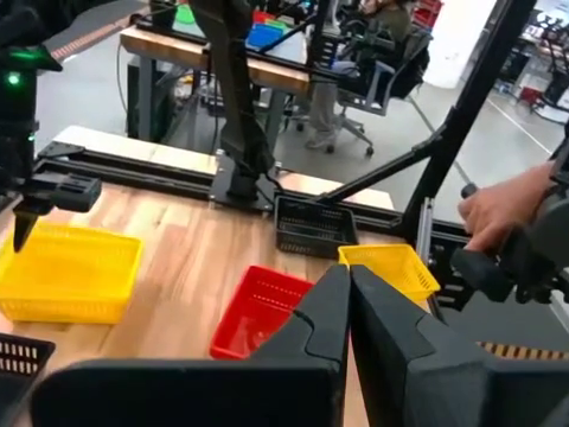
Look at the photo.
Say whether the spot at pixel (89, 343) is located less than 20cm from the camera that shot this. No
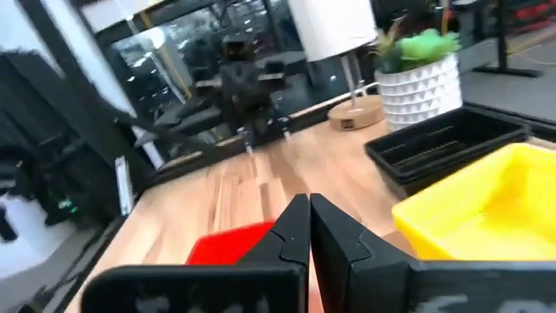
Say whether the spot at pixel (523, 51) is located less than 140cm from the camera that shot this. No
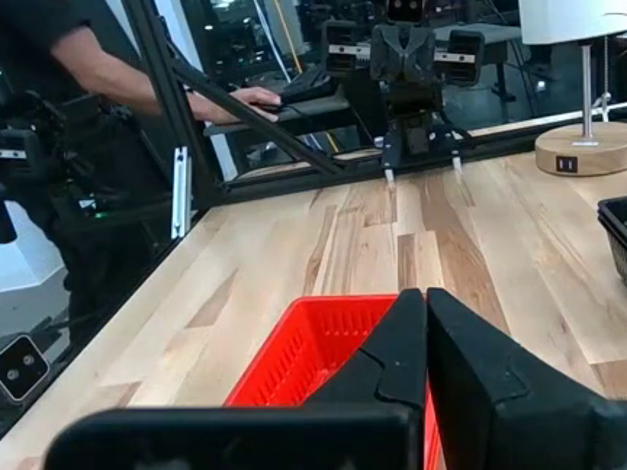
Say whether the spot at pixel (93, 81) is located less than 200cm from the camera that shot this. Yes
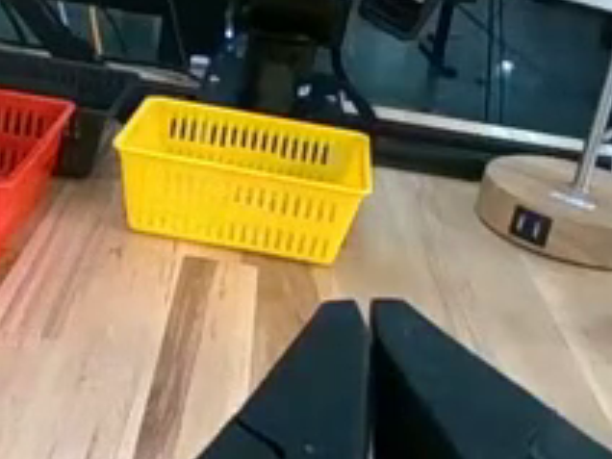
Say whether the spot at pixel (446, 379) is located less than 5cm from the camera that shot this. No
